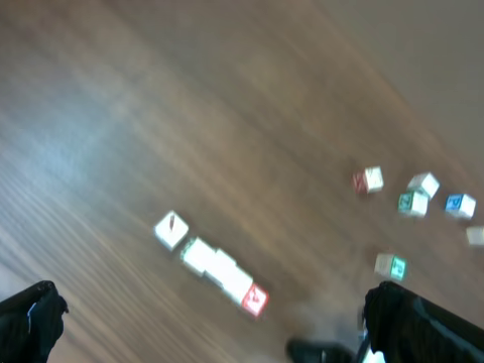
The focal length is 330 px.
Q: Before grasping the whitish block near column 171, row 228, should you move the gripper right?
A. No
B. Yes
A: A.
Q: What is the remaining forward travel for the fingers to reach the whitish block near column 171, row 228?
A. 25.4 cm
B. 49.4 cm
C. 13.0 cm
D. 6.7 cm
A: A.
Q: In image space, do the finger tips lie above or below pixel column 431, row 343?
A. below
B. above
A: B.
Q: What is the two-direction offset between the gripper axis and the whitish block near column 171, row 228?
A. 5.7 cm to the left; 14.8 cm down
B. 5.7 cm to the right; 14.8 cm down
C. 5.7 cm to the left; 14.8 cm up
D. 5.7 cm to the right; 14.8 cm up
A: A.
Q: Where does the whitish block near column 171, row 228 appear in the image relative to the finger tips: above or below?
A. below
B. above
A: B.
